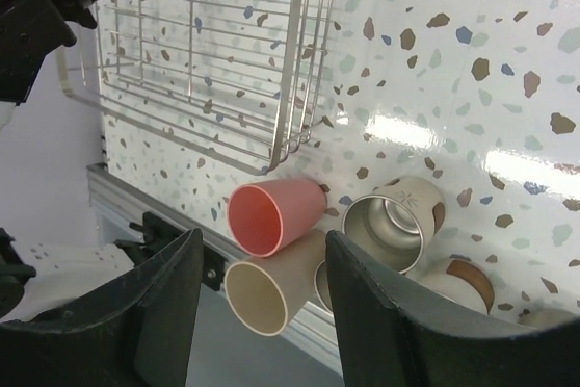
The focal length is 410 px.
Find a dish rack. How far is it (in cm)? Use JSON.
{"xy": [211, 52], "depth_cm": 54.1}
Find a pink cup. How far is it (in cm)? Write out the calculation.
Position in the image: (269, 230)
Edge pixels: (230, 226), (326, 206)
Size in the image = sqrt((326 - 230)^2 + (226 - 206)^2) = 98 px
Actual size ≈ 11.7 cm
Distance = focal length * actual size / size in the image = 410 * 11.7 / 98 = 48.9 cm
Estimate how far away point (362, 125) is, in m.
0.437
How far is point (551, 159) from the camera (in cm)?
33.8
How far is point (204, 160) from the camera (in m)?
0.615
